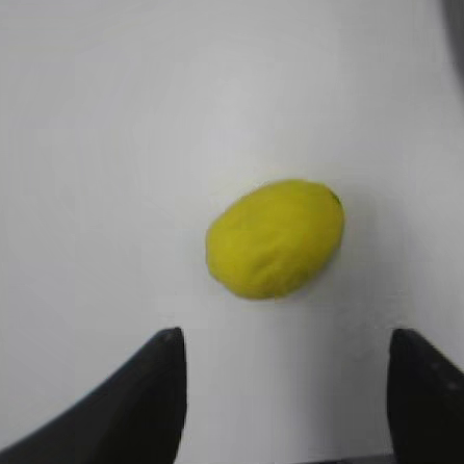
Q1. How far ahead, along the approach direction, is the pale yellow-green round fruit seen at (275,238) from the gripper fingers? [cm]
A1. 16.0 centimetres

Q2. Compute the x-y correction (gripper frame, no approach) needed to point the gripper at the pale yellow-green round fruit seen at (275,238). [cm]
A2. left: 0.5 centimetres, down: 3.0 centimetres

